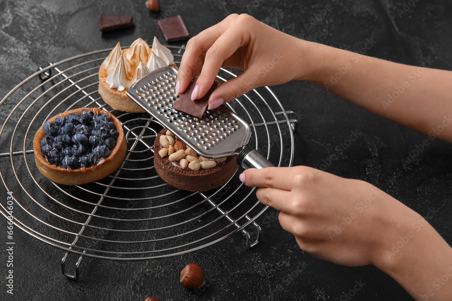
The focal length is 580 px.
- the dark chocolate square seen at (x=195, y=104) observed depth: 50 cm
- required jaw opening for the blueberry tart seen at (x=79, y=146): 8 cm
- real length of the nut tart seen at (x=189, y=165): 7 cm
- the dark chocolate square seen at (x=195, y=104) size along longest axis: 4 cm
